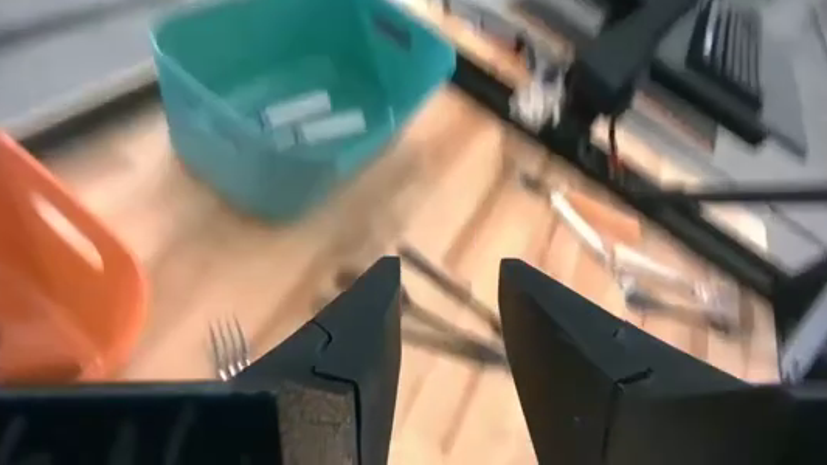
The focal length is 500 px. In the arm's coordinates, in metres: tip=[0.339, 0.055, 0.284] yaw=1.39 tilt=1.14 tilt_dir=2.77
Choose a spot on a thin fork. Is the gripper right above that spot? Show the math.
Thin fork: at (231, 351)
Going straight down, the gripper lands: below the picture
Error right in the picture ≈ -0.030 m
Error up in the picture ≈ 0.105 m
Picture right, in the arm's axes = (cos(yaw), sin(yaw)) = (cos(1.39), sin(1.39)) = (0.180, 0.984)
Picture up, in the arm's axes = (-sin(yaw), cos(yaw)) = (-0.984, 0.180)
Move = error right * picture right + error up * picture up = -0.030 * (0.180, 0.984) + 0.105 * (-0.984, 0.180) = (-0.109, -0.011) m
Target = tip + move = (0.339, 0.055) + (-0.109, -0.011) = (0.230, 0.044) m
Length of the move = sqrt((-0.109)^2 + (-0.011)^2) = 0.110 m
Lined up (within 0.02 m)? 0.110 >= 0.02, so no
